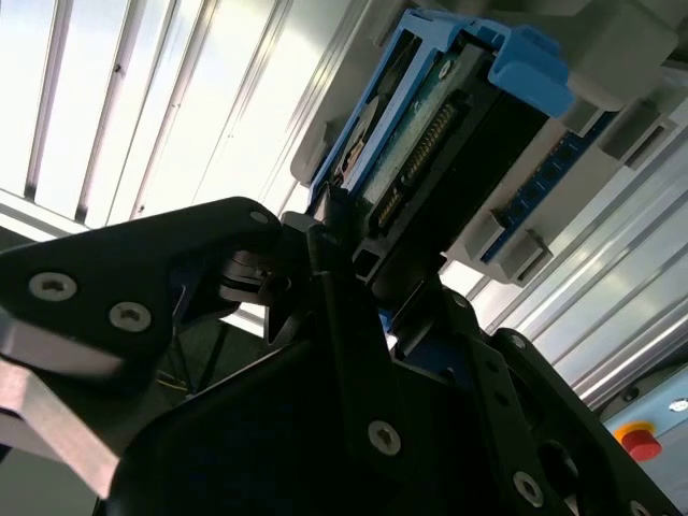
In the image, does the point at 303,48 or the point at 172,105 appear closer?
the point at 303,48

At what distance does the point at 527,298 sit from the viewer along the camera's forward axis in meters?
0.375

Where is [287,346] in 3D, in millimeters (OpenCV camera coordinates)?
(-11, 18, 84)

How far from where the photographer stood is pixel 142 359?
64mm

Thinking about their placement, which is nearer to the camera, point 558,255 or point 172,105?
point 172,105

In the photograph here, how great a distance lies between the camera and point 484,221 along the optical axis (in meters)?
0.325

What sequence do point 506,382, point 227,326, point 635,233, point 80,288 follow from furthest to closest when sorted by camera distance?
point 227,326 > point 635,233 > point 506,382 > point 80,288

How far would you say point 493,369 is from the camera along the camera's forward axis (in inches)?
3.73

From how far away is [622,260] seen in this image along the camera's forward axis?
1.154 feet

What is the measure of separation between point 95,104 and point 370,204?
265 mm

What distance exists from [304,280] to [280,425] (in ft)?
0.150

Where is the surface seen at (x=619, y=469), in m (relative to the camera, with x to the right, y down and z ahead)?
(0.057, 0.043, 0.086)

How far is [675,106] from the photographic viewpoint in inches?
10.94

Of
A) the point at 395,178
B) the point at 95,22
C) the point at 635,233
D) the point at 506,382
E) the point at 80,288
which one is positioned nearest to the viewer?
the point at 80,288

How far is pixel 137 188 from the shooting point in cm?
33.2

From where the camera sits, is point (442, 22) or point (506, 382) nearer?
point (506, 382)

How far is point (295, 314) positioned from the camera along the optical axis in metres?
0.098

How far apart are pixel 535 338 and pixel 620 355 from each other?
0.291 feet

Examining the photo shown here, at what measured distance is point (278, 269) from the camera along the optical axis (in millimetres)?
110

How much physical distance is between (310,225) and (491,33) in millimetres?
68

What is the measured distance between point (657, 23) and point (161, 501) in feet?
0.599

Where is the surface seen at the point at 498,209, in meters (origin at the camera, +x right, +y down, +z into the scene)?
(0.118, -0.035, 0.321)

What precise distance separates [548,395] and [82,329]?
10.0 centimetres
